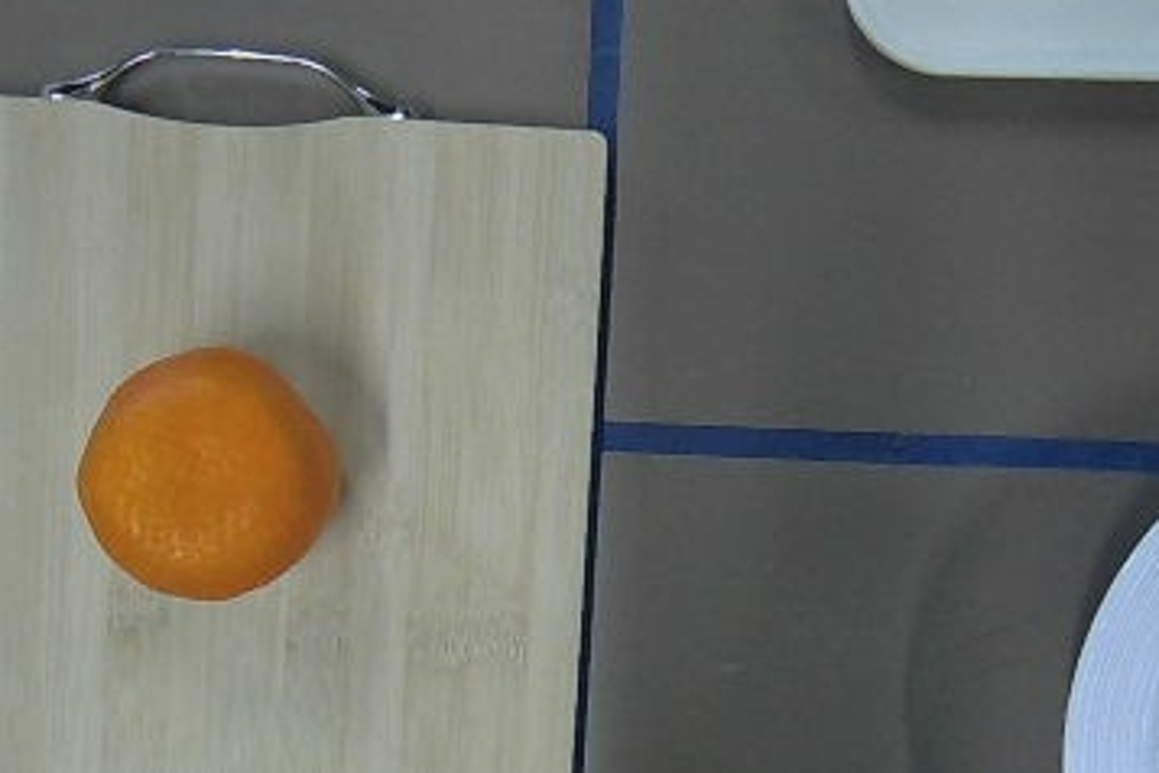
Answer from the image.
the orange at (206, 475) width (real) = 7.0 centimetres.
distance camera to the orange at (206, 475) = 41.4 centimetres.
